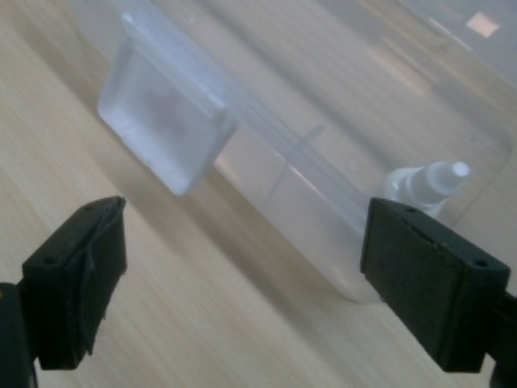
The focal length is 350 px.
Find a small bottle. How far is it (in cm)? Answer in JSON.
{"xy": [422, 186], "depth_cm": 15.8}
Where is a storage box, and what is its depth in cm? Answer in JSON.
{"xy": [315, 94], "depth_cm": 25.3}
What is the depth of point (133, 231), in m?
0.219
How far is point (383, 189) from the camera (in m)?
0.182
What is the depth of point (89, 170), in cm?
23.1
